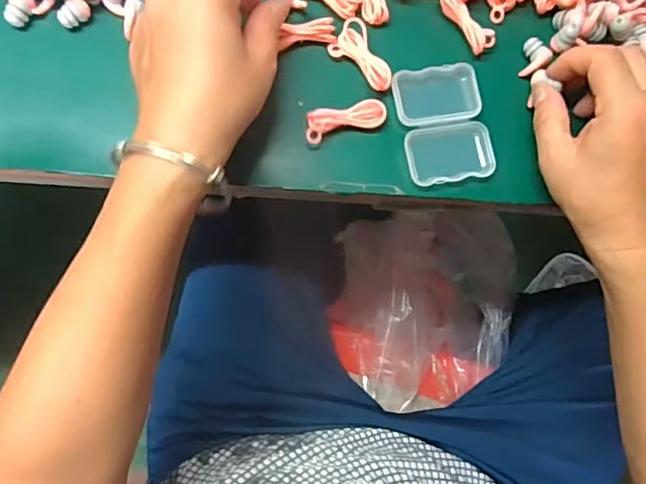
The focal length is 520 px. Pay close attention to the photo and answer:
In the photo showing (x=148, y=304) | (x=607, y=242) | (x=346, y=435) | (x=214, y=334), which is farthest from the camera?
(x=214, y=334)

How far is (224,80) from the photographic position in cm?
26.8

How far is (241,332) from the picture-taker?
1.487ft

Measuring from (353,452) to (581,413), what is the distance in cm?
22.7

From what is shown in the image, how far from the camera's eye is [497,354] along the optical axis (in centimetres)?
57.4

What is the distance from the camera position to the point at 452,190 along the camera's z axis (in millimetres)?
336

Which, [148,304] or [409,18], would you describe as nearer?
[148,304]

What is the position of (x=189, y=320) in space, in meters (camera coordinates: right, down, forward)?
(-0.117, 0.071, 0.459)

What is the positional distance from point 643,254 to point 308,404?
0.280 m

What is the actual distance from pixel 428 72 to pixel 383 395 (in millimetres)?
324

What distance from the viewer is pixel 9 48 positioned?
1.085 ft

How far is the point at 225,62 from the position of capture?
268 mm

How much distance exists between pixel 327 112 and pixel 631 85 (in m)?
0.171

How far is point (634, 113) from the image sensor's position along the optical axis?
28.6cm

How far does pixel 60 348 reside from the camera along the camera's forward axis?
0.255 m

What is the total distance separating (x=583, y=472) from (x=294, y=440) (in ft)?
0.864

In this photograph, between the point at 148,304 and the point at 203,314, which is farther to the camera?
the point at 203,314

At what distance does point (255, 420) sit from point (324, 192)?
21.1cm

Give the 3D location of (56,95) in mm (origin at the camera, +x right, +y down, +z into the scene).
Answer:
(-163, -89, 332)

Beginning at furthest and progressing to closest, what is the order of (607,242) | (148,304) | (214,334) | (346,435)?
(214,334), (346,435), (607,242), (148,304)

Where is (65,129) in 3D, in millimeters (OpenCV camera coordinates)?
(-157, -68, 328)

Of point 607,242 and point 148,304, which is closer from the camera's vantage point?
point 148,304

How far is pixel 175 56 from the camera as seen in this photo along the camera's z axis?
10.39 inches
